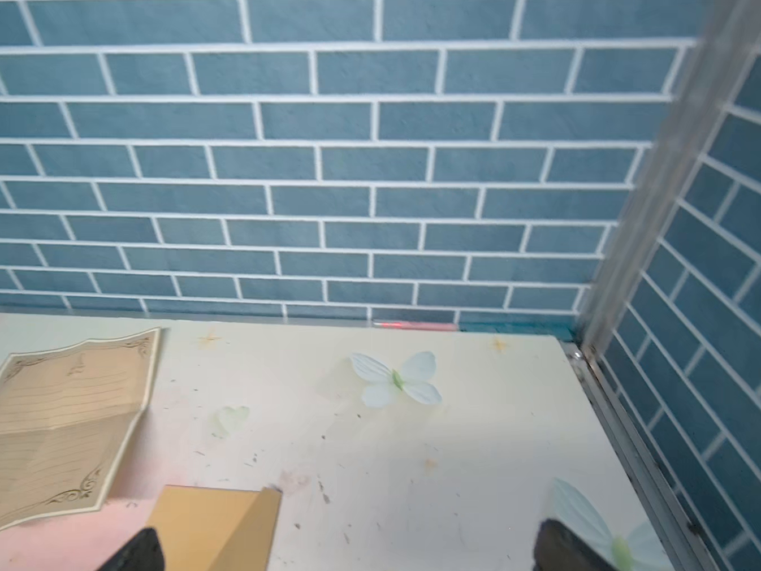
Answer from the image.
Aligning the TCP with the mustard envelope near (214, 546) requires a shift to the left.
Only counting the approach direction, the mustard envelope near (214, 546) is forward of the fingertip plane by 6 inches.
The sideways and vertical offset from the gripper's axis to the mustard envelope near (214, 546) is 4 inches left and 8 inches down.
